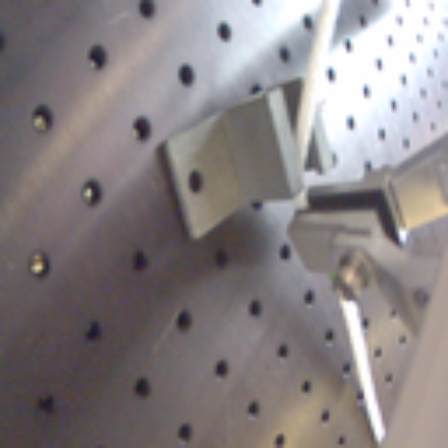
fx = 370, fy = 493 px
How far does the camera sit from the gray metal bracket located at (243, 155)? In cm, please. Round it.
14
